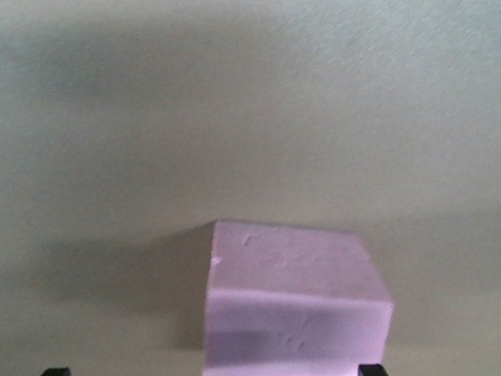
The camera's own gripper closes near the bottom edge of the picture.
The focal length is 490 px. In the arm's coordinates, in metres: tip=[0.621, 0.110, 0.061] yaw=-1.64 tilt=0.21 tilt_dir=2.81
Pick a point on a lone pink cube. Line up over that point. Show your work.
Lone pink cube: at (296, 306)
Spot straight below the gripper: (218, 357)
Gap right in the picture: about 0.028 m
Gap up in the picture: about 0.020 m
Picture right, in the arm's axes = (cos(yaw), sin(yaw)) = (cos(-1.64), sin(-1.64)) = (-0.069, -0.998)
Picture up, in the arm's axes = (-sin(yaw), cos(yaw)) = (0.998, -0.069)
Move = gap right * picture right + gap up * picture up = 0.028 * (-0.069, -0.998) + 0.020 * (0.998, -0.069) = (0.018, -0.029) m
Target = tip + move = (0.621, 0.110) + (0.018, -0.029) = (0.639, 0.081) m
Distance to move = sqrt(0.018^2 + (-0.029)^2) = 0.034 m
Lined up already (within 0.02 m)? 0.034 >= 0.02, so no
